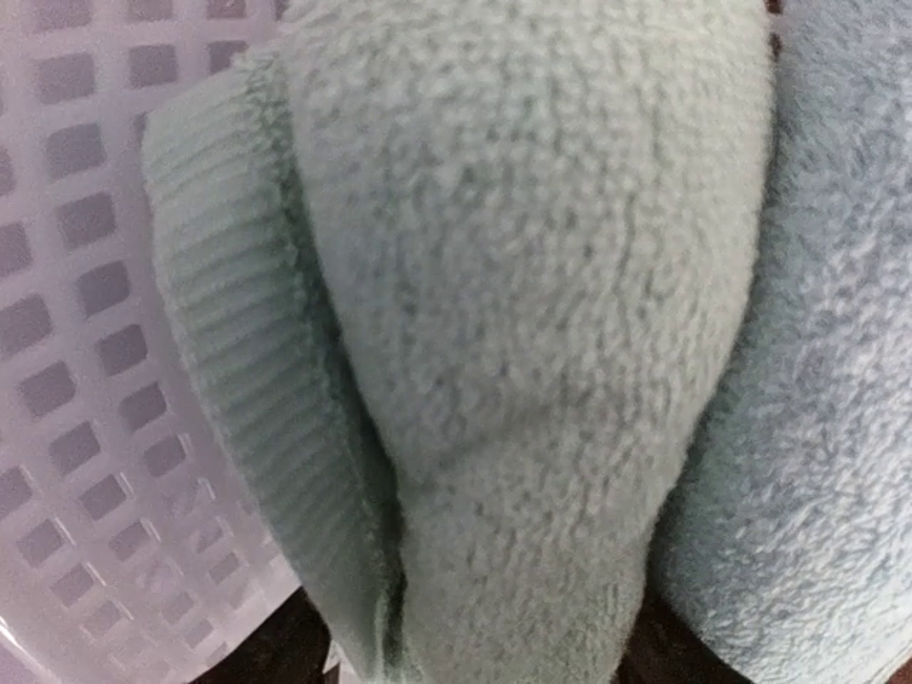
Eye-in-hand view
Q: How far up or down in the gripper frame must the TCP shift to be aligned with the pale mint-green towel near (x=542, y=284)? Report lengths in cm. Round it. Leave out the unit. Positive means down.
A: -7
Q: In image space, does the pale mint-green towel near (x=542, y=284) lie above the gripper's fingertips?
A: yes
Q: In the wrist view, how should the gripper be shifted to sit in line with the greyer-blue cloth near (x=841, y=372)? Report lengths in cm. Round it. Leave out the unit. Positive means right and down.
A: [4, -7]
